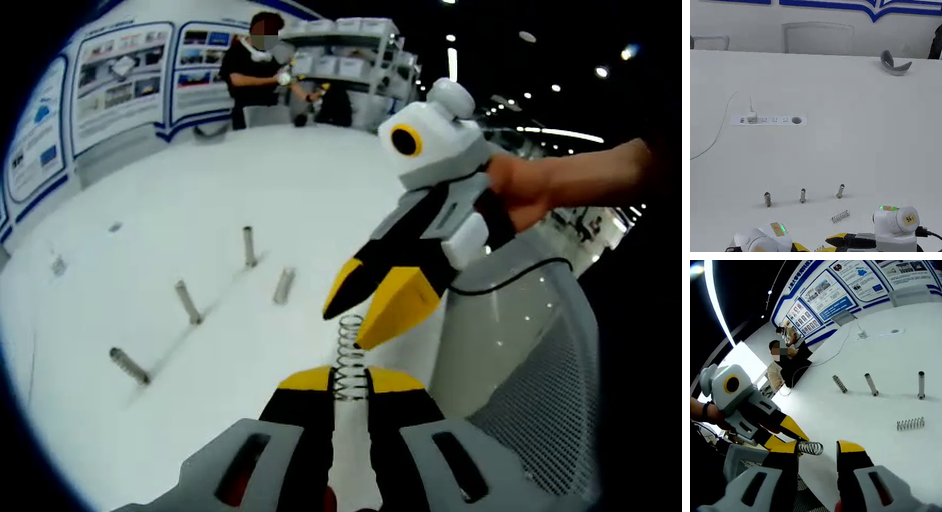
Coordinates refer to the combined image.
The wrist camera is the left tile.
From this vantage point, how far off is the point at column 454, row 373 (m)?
0.216 meters.
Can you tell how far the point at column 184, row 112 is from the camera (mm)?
1390 millimeters.
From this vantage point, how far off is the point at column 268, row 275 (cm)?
28.2 centimeters.
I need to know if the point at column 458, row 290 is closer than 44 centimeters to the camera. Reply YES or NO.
YES.
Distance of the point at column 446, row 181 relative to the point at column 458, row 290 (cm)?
22.4 centimeters.
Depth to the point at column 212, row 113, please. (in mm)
1700 millimeters.
